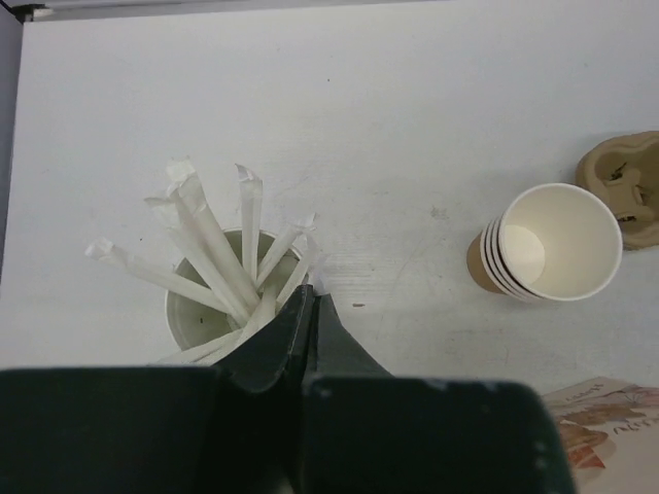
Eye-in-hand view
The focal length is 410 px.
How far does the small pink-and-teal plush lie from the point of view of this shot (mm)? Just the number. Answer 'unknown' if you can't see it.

unknown

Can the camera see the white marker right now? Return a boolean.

False

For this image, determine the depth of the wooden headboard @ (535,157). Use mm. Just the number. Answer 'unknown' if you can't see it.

unknown

Where in the image do you see any wrapped straws, and how far from the camera (in mm)? Answer 'unknown' if you can't see it.

(211,237), 269 mm

Find the straw cup. Give the pixel, then the depth in mm. Answer 'unknown' if you can't see it.

(191,309), 318 mm

